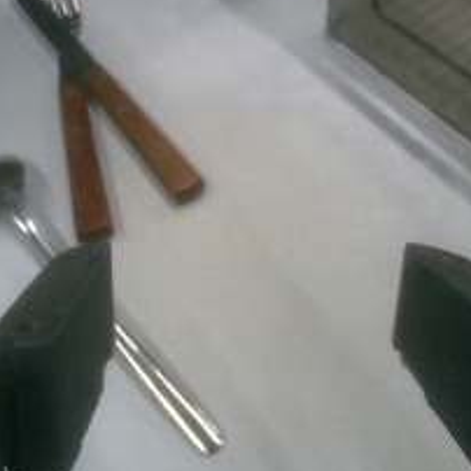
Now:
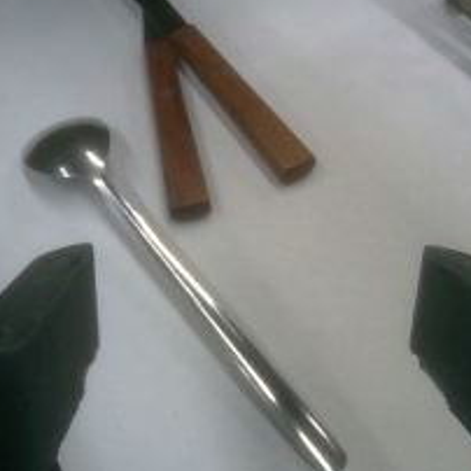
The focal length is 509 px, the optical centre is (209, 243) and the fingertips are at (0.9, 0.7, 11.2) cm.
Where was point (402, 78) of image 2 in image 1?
[286, 102]
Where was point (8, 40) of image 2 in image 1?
out of view
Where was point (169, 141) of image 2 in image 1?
[77, 173]
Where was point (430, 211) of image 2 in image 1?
[304, 219]
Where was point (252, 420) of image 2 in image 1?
[143, 411]
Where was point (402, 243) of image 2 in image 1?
[280, 250]
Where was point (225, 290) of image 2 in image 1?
[125, 303]
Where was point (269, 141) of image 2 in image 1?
[163, 167]
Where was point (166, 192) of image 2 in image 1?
[75, 219]
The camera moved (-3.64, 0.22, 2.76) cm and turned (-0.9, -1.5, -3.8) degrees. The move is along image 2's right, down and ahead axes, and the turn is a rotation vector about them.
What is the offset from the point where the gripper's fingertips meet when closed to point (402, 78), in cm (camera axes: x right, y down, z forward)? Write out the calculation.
In image 1: (286, 102)
Lens distortion: small
Corrected for the turn = (286, 102) rotated by (0.9, 1.5, 3.8) degrees = (310, 99)
Shift in x = 310 - 402 = -92 px
Pixels from centre = 310 - 209 = 101 px
Depth = (focal length * move right - pixels from centre * move ahead) / shift = (509 * (-3.64) - 101 * 2.76) / (-92) = (-1852.76 - 278.76) / (-92) = -2131.52 / (-92) = 23.2 cm
Right of the camera = (x - centre x) * depth / focal length = (402 - 209) * 23.2 / 509 = 8.8 cm
Down from the camera = (y - centre y) * depth / focal length = (78 - 243) * 23.2 / 509 = -7.5 cm
Offset = (right, down, depth) - fingertips = (8.8, -7.5, 23.2) - (0.9, 0.7, 11.2) = (7.9, -8.2, 12.0) cm
Is that point where the fingertips would close? no
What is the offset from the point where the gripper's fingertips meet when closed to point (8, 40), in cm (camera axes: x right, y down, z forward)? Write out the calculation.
In image 1: out of view, so can't triangulate
Depth by eye ≈ 26.1 cm
Right of the camera = (x - centre x) * depth / focal length = (8 - 209) * 26.1 / 509 = -10.3 cm
Down from the camera = (y - centre y) * depth / focal length = (40 - 243) * 26.1 / 509 = -10.4 cm
Offset = (right, down, depth) - fingertips = (-10.3, -10.4, 26.1) - (0.9, 0.7, 11.2) = (-11.2, -11.1, 14.9) cm
Is that point where the fingertips would close? no
